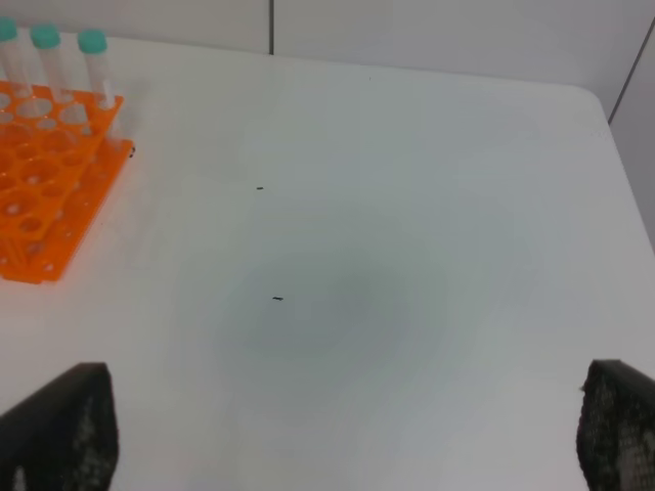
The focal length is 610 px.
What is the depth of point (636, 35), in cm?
63.5
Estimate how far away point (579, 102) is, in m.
0.655
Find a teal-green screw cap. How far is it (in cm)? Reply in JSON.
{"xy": [92, 41], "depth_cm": 49.0}
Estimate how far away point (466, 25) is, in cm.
65.1
